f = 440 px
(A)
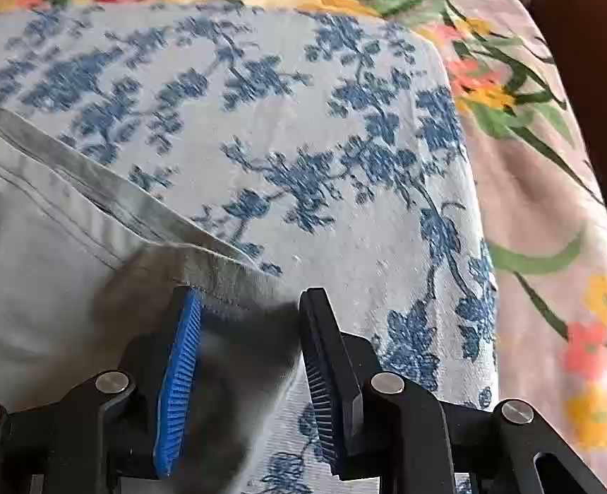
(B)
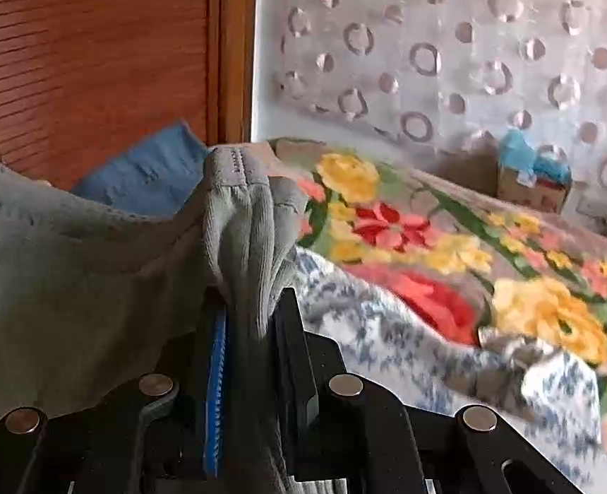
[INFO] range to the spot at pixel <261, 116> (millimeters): 2424
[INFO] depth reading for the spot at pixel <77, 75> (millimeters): 830
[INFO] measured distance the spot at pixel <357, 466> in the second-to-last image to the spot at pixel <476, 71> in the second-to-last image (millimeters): 896
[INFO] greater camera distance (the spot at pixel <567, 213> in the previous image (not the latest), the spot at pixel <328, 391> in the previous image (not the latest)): spot at pixel <567, 213> in the previous image (not the latest)
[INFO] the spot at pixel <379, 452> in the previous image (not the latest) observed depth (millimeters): 70
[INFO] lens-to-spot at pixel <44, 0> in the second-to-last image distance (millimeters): 832
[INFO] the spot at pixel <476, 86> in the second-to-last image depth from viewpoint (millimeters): 768
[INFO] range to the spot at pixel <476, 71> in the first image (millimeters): 800
